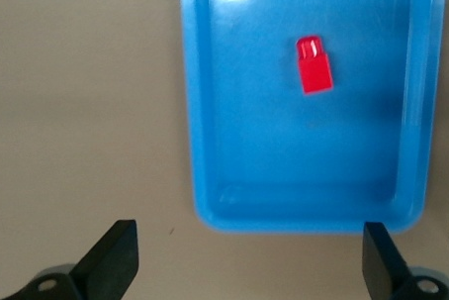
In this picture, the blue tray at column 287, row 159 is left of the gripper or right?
right
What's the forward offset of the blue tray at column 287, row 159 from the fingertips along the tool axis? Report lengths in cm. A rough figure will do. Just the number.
29
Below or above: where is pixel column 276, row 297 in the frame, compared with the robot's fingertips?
below
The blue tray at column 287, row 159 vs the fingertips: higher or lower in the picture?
higher
